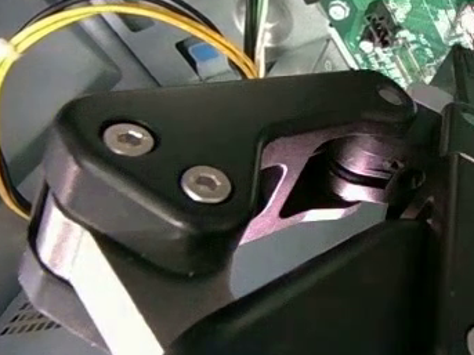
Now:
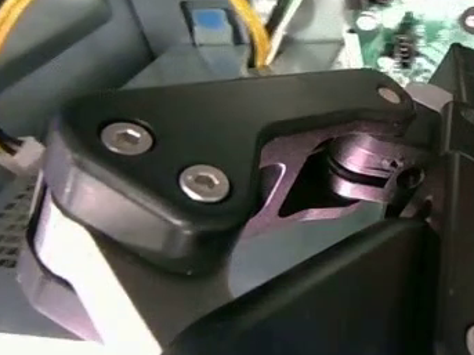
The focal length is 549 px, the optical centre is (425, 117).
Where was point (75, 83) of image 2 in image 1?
hidden
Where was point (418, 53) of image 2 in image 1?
[395, 27]
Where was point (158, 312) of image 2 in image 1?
on the gripper
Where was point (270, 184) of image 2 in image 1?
on the gripper
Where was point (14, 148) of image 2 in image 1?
hidden
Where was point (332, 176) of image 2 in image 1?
moved
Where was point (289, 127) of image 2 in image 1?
on the gripper
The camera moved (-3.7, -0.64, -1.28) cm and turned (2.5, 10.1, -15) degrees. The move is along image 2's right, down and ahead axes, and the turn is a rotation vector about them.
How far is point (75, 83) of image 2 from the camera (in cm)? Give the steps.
Match in image 1: hidden, so can't triangulate
Depth by eye ≈ 22.3 cm
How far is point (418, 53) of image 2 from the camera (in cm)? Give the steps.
Match in image 1: (395, 27)
Lens distortion: small
Corrected for the turn = (395, 27) rotated by (-2.5, -10.1, 15) degrees = (319, 32)
Shift in x = 319 − 418 = -99 px
Pixels from centre = 319 − 425 = -106 px
Depth = (focal length × move right − pixels from centre × move ahead) / shift = (549 × (-3.7) − (-106) × (-1.28)) / (-99) = (-2031.3 − 135.68) / (-99) = -2166.98 / (-99) = 21.9 cm
